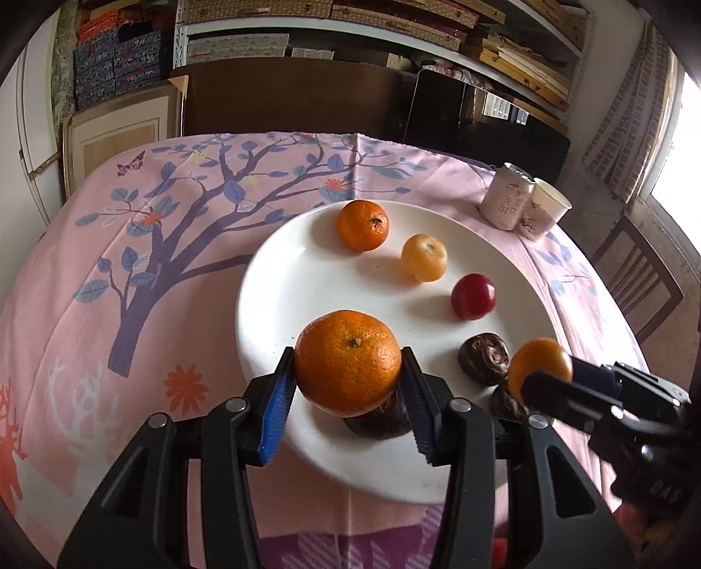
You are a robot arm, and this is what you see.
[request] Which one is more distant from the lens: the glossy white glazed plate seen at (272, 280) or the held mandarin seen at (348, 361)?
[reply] The farther one is the glossy white glazed plate.
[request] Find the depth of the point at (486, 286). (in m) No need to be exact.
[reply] 0.19 m.
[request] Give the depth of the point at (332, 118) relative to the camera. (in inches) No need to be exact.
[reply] Maybe 35 in.
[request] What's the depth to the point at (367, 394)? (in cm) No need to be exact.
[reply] About 9 cm.
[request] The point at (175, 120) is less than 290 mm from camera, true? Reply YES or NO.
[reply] NO.
